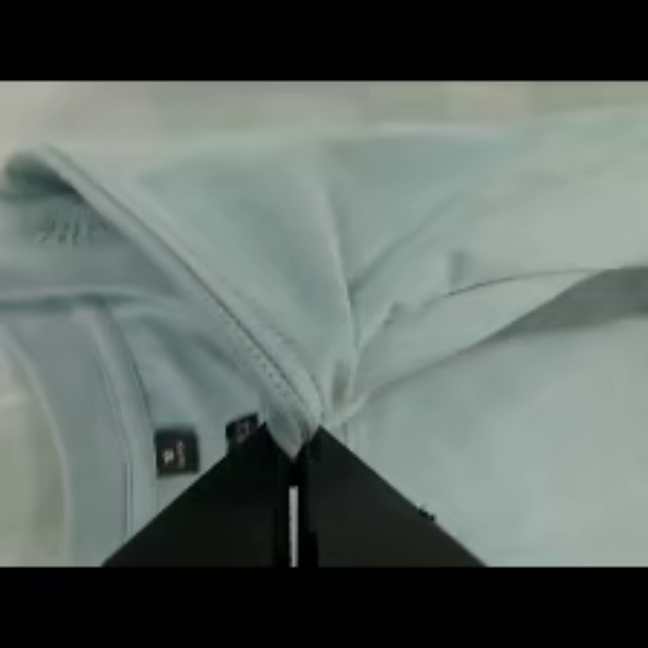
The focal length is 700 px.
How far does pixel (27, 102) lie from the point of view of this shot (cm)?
Roughly 22 cm.
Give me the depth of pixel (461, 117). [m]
Somewhere near 0.28 m.
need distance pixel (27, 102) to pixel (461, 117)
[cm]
I'd say 16 cm.
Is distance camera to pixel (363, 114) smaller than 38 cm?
yes
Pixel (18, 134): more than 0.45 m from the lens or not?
no
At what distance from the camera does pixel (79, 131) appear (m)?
About 0.23 m from the camera.
